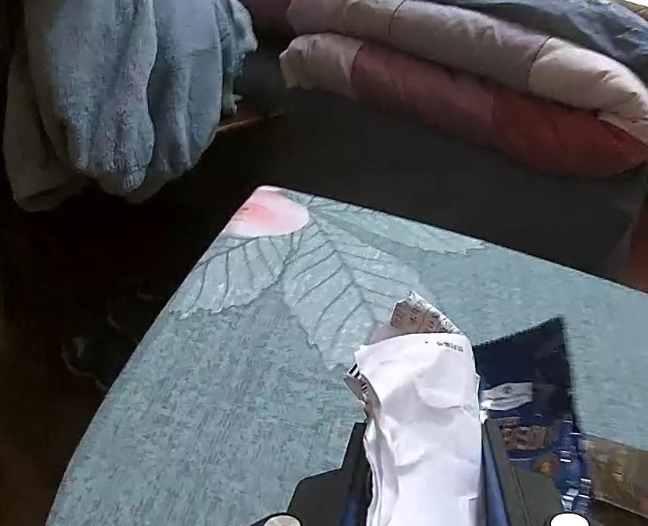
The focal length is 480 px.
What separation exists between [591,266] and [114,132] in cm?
58.7

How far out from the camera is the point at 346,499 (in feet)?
0.281

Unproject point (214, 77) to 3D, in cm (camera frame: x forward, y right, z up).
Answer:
(57.9, -15.1, 24.2)

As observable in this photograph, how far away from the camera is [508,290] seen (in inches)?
12.40

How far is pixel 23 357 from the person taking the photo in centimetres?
83.5

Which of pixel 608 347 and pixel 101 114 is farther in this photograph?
pixel 101 114

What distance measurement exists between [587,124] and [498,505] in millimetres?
538

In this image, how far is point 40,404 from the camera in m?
0.756

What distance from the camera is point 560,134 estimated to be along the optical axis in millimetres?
507

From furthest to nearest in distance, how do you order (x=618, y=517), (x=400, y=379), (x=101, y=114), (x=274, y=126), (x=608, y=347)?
(x=274, y=126), (x=101, y=114), (x=608, y=347), (x=618, y=517), (x=400, y=379)

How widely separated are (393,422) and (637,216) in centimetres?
58.4

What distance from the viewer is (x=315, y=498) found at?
0.287ft

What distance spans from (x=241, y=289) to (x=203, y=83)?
392 millimetres

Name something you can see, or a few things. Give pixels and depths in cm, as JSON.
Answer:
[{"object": "counter", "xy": [213, 403], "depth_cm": 20.7}, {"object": "crumpled white paper", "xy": [422, 465], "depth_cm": 9.1}]

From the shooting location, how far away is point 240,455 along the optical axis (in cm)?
18.6

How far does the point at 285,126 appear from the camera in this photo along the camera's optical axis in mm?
743

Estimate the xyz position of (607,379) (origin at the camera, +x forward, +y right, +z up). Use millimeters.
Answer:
(252, 175, -71)

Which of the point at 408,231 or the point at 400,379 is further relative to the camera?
the point at 408,231
